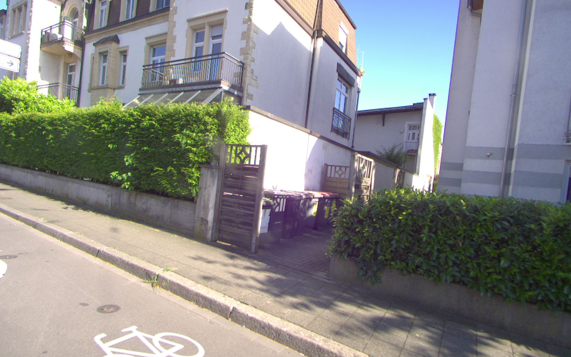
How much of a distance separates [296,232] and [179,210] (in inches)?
108

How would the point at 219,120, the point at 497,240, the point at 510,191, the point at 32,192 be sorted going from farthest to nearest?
1. the point at 32,192
2. the point at 510,191
3. the point at 219,120
4. the point at 497,240

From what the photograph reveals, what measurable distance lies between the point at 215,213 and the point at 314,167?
415 cm

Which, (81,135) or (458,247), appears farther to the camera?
(81,135)

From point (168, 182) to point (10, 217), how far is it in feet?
12.8

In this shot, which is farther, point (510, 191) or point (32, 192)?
point (32, 192)

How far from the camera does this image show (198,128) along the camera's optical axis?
5.86 m

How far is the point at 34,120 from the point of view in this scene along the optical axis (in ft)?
32.0

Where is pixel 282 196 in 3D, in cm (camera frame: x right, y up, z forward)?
(-6, -36, 618)

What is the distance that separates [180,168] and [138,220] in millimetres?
1851

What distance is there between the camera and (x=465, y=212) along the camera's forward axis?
11.4 ft

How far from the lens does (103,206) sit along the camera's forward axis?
782 cm

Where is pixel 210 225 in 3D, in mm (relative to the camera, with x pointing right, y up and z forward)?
(-1433, -867, 5722)

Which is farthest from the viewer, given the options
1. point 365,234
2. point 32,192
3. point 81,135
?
point 32,192

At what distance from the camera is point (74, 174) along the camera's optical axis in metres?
8.64

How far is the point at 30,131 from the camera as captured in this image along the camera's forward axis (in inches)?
398

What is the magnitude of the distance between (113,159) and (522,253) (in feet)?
26.5

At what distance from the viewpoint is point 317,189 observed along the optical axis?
9.48 metres

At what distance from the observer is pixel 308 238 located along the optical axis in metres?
7.18

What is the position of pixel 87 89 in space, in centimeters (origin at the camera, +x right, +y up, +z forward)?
(-1227, 527, 1894)

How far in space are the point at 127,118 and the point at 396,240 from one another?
6381 millimetres

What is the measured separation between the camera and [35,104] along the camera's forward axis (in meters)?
12.0

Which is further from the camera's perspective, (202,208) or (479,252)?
(202,208)
